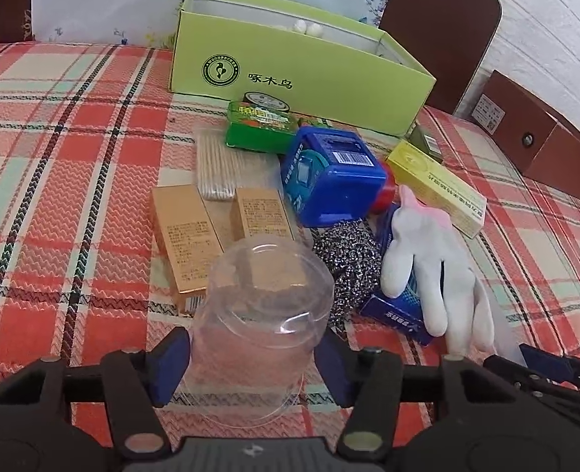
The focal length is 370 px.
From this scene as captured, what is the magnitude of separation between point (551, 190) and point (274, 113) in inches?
21.20

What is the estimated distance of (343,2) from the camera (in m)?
0.431

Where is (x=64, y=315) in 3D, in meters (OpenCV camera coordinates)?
(-0.115, 0.041, 0.162)

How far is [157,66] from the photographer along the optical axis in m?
0.368

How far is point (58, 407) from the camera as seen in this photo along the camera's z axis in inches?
2.50

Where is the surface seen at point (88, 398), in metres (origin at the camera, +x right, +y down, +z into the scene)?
(-0.053, 0.044, 0.082)

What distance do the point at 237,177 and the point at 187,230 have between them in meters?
0.081

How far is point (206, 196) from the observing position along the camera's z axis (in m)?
0.253

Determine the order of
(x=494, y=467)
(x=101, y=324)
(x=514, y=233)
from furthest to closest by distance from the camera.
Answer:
(x=514, y=233)
(x=101, y=324)
(x=494, y=467)

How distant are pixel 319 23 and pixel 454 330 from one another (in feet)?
1.361

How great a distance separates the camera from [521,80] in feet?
1.938

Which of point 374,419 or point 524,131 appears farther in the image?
point 524,131

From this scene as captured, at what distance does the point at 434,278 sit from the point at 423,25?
1.432ft

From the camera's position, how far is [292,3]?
0.416m

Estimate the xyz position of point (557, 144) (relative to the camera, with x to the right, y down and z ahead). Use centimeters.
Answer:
(43.9, -14.8, 47.3)

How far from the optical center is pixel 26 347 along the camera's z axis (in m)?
0.142

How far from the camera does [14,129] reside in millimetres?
236

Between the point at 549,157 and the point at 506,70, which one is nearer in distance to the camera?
the point at 549,157

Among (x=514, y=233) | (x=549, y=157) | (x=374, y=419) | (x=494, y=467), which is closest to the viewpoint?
(x=494, y=467)

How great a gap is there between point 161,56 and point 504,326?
1.521ft

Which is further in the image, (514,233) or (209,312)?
(514,233)

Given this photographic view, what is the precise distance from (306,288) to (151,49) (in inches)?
16.00

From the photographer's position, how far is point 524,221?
423 millimetres
